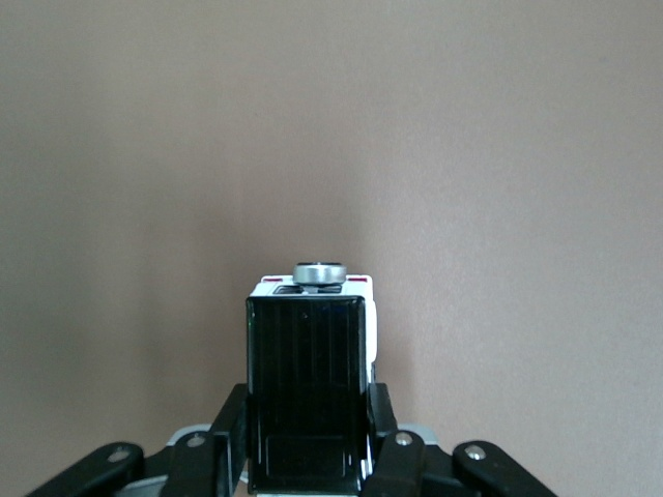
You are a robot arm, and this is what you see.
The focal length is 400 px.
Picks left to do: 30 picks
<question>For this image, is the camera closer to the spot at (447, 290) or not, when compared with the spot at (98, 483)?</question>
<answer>no</answer>
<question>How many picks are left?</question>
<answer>There are 30 picks left.</answer>
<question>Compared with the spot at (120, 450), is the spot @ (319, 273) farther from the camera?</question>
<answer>yes</answer>
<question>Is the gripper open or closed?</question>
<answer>Can't tell, fingertips out of view</answer>
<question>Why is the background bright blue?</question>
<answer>The background isn't bright blue; it's a beige-brown colour.</answer>
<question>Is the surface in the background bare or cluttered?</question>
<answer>Bare</answer>
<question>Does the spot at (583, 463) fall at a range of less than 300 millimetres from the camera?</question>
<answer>yes</answer>
